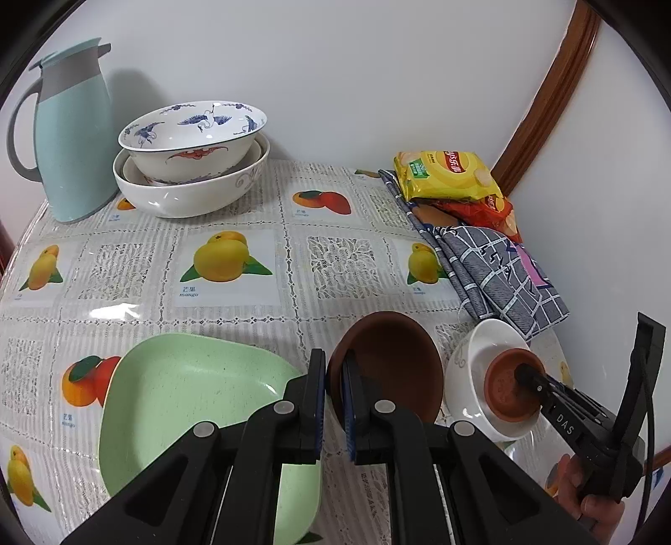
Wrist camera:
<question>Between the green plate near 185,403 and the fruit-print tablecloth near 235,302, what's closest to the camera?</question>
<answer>green plate</answer>
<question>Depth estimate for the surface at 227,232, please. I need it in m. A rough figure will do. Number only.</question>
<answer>0.25</answer>
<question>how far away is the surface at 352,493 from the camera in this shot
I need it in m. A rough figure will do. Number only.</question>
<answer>0.15</answer>
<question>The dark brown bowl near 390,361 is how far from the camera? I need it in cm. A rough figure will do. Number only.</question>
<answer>14</answer>
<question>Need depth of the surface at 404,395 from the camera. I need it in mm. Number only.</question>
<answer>131</answer>
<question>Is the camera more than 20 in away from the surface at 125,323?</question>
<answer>No</answer>
